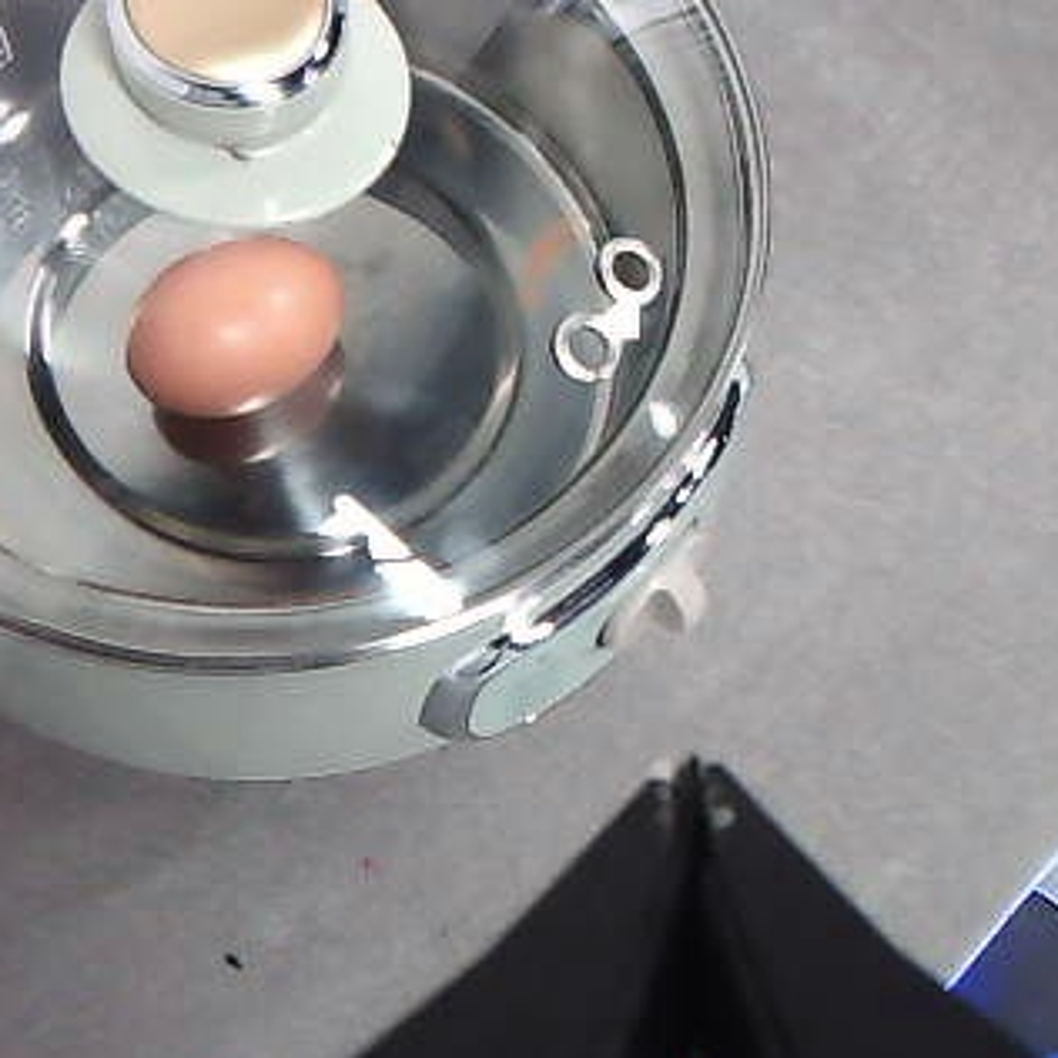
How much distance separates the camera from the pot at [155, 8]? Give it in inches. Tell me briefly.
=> The camera sees the pot at [155, 8] at a depth of 11.7 in.
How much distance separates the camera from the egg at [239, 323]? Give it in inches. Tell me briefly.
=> The camera sees the egg at [239, 323] at a depth of 15.2 in.
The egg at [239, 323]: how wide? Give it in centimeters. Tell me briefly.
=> The egg at [239, 323] is roughly 6.0 cm across.
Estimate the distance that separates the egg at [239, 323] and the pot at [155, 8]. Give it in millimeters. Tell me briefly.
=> As the crow flies, the egg at [239, 323] to the pot at [155, 8] is 102 mm.
